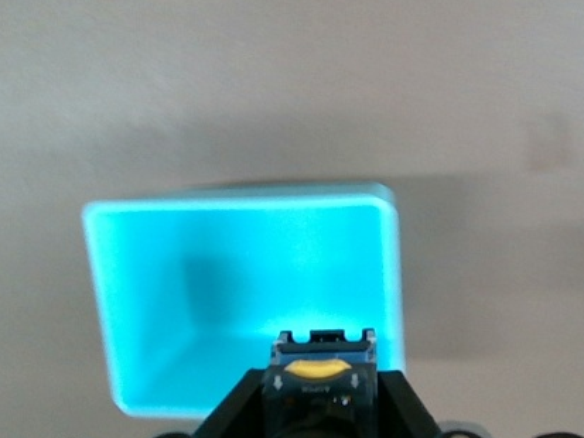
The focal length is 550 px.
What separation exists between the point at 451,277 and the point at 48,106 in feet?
0.840

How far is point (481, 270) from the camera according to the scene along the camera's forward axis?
29.7 centimetres

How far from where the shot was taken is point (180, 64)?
31.2cm

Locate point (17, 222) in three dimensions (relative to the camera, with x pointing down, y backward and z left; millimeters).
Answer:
(2, -365, 170)

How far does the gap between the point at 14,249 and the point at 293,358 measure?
282 mm

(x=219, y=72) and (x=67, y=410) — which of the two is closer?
(x=219, y=72)

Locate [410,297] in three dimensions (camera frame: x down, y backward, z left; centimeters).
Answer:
(4.5, -31.1, -6.8)

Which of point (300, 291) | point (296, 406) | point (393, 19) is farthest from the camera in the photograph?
point (300, 291)

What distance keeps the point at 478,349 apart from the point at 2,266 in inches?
11.93

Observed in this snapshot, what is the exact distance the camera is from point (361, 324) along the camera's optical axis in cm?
32.2

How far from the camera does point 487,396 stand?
1.032ft

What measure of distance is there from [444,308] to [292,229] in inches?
3.88

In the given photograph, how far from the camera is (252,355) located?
329 mm

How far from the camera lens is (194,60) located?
309 mm

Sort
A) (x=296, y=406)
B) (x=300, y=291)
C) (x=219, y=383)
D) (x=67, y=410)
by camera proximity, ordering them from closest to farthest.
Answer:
(x=296, y=406)
(x=219, y=383)
(x=300, y=291)
(x=67, y=410)

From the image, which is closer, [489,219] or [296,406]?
[296,406]

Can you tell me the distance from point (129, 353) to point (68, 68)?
0.167 meters

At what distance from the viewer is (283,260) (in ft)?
1.066

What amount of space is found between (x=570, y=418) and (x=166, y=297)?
0.244m

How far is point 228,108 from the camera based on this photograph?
12.26 inches

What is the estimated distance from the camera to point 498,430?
0.318 metres

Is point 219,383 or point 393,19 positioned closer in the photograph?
point 393,19

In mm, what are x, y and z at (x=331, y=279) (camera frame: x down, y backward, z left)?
(35, -320, -24)
